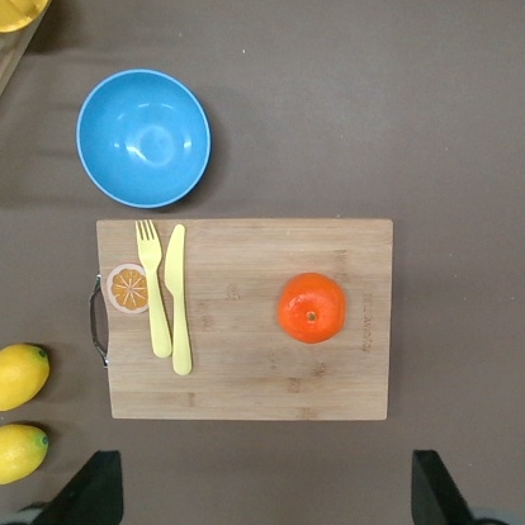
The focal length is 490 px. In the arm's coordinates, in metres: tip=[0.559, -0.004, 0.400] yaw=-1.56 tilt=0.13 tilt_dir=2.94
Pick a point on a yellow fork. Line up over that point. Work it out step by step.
Yellow fork: at (150, 251)
Where the gripper would land: (299, 257)
Offset right in the image ≈ -0.166 m
Offset up in the image ≈ 0.011 m
Image right, in the arm's axes = (cos(yaw), sin(yaw)) = (cos(-1.56), sin(-1.56)) = (0.011, -1.000)
Image up, in the arm's axes = (-sin(yaw), cos(yaw)) = (1.000, 0.011)
Move = offset right * image right + offset up * image up = -0.166 * (0.011, -1.000) + 0.011 * (1.000, 0.011) = (0.009, 0.166) m
Target = tip + move = (0.559, -0.004) + (0.009, 0.166) = (0.568, 0.162) m
Length of the move = sqrt(0.009^2 + 0.166^2) = 0.166 m
Lined up before the move (within 0.02 m)? 0.166 >= 0.02, so no
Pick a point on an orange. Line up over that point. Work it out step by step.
Orange: at (313, 301)
Where the gripper would land: (299, 257)
Offset right in the image ≈ 0.015 m
Offset up in the image ≈ -0.034 m
Image right, in the arm's axes = (cos(yaw), sin(yaw)) = (cos(-1.56), sin(-1.56)) = (0.011, -1.000)
Image up, in the arm's axes = (-sin(yaw), cos(yaw)) = (1.000, 0.011)
Move = offset right * image right + offset up * image up = 0.015 * (0.011, -1.000) + (-0.034) * (1.000, 0.011) = (-0.034, -0.015) m
Target = tip + move = (0.559, -0.004) + (-0.034, -0.015) = (0.525, -0.019) m
Length of the move = sqrt((-0.034)^2 + (-0.015)^2) = 0.037 m
Lined up before the move (within 0.02 m)? 0.037 >= 0.02, so no
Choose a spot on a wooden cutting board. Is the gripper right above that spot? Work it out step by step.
Wooden cutting board: at (251, 374)
Where the gripper would land: (299, 257)
Offset right in the image ≈ -0.058 m
Offset up in the image ≈ -0.137 m
Image right, in the arm's axes = (cos(yaw), sin(yaw)) = (cos(-1.56), sin(-1.56)) = (0.011, -1.000)
Image up, in the arm's axes = (-sin(yaw), cos(yaw)) = (1.000, 0.011)
Move = offset right * image right + offset up * image up = -0.058 * (0.011, -1.000) + (-0.137) * (1.000, 0.011) = (-0.138, 0.056) m
Target = tip + move = (0.559, -0.004) + (-0.138, 0.056) = (0.421, 0.052) m
Length of the move = sqrt((-0.138)^2 + 0.056^2) = 0.149 m
Lined up (within 0.02 m)? 0.149 >= 0.02, so no
